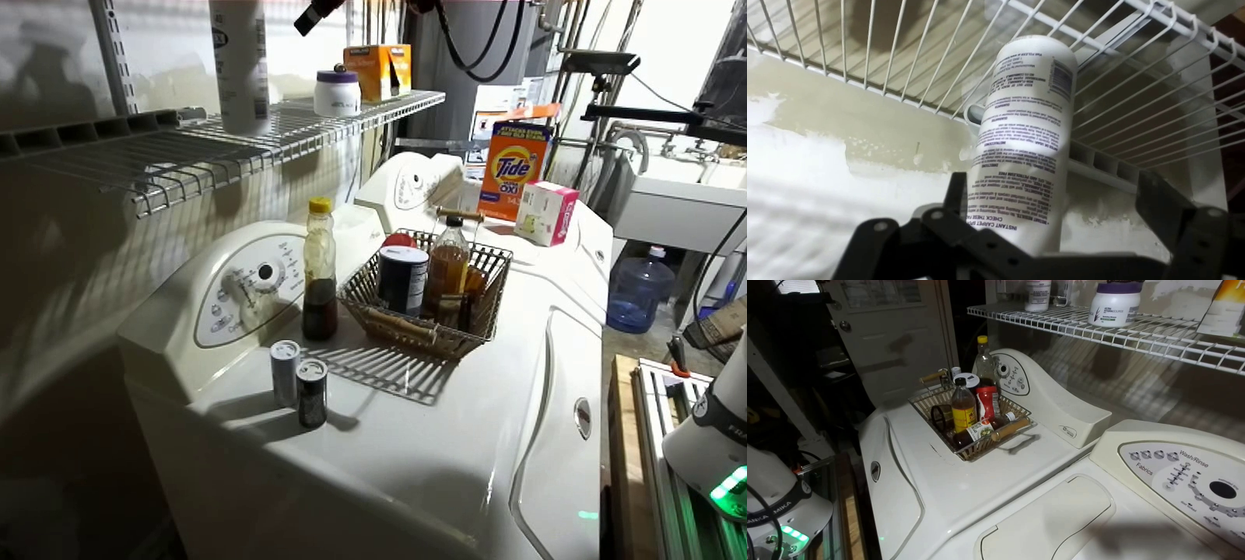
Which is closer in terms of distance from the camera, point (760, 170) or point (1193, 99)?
point (1193, 99)

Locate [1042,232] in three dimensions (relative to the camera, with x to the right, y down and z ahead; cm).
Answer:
(3.1, 6.3, 21.5)

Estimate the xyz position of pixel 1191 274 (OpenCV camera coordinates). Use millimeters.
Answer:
(47, 33, 76)

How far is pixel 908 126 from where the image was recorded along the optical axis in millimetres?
478

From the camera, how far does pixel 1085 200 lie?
1.844 feet

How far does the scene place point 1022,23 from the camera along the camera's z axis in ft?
0.933

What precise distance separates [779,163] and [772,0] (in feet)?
0.639

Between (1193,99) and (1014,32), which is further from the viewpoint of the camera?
(1193,99)

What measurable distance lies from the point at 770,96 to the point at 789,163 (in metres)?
0.094

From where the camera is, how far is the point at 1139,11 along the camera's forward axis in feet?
0.844

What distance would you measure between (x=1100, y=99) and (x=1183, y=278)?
31.4 centimetres

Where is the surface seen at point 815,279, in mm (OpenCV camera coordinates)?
(-215, 166, 374)

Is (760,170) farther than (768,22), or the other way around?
(760,170)

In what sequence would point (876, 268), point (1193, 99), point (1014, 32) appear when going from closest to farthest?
1. point (876, 268)
2. point (1014, 32)
3. point (1193, 99)

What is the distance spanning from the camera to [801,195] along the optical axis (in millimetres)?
396

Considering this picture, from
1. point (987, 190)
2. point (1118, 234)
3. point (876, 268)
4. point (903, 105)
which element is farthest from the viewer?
point (1118, 234)

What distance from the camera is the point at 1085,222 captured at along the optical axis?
548 mm

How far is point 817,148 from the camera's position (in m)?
0.421

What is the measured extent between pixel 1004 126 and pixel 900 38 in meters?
0.167

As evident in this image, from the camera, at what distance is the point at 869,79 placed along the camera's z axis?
0.420 m

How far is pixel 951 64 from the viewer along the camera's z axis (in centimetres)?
36.2

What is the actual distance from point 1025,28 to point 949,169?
0.861 feet

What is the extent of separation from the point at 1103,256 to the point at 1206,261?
0.026 metres
